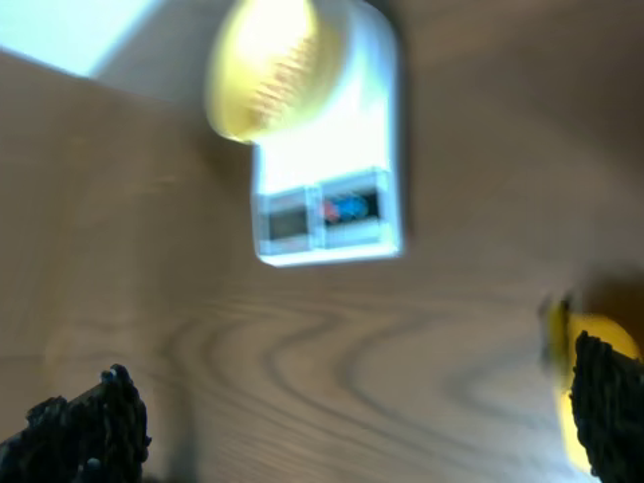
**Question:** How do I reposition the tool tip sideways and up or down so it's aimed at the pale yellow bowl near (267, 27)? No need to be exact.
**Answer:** Left by 2 inches, up by 3 inches

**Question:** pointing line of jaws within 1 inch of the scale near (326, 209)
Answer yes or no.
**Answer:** No

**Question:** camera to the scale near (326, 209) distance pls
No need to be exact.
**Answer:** 14 inches

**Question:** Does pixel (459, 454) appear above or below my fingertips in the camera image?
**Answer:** Below

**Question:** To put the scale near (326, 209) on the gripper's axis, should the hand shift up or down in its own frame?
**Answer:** Down

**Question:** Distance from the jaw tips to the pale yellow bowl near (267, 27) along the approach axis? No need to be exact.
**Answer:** 13 inches

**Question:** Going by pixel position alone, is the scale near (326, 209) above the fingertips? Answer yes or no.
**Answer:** Yes

